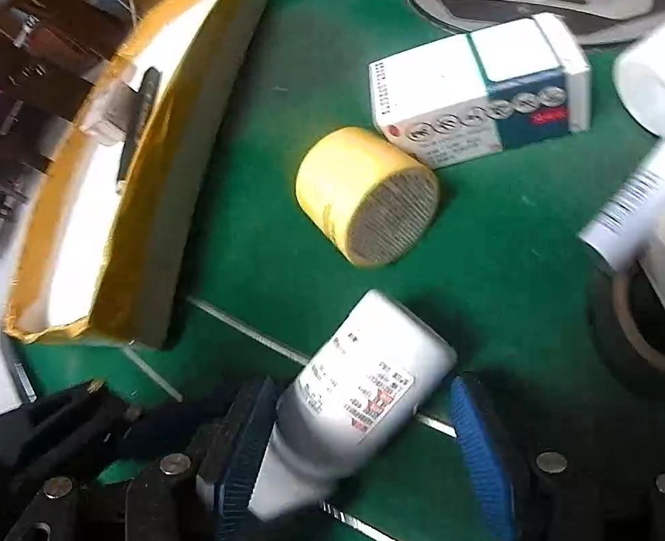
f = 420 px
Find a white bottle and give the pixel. (365, 393)
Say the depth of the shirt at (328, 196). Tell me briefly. I'd need a view that shows the shirt, and this one doesn't.
